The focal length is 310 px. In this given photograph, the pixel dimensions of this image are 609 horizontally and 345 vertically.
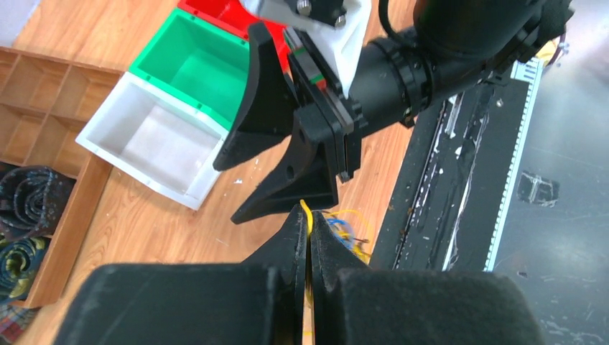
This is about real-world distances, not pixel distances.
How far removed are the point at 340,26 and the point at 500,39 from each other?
0.292 ft

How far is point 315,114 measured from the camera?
157 millimetres

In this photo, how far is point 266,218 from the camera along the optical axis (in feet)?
1.53

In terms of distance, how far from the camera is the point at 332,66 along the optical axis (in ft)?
0.51

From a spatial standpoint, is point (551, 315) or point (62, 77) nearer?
point (551, 315)

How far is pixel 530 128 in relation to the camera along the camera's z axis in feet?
1.58

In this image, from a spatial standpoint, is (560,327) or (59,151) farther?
(59,151)

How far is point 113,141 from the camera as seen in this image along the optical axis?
46.3cm

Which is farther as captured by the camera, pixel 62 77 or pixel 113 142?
pixel 62 77

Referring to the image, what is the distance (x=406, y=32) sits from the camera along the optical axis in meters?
0.19

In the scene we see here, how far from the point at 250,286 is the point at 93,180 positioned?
0.52 m

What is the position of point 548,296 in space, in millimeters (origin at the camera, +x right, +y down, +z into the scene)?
(334, 169, 429)

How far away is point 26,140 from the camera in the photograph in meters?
0.49

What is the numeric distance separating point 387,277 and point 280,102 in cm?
20.0

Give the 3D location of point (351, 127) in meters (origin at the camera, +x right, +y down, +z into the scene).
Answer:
(0.021, -0.024, 0.158)

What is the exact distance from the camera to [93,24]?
1.796 ft

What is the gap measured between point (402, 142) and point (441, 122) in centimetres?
7.3
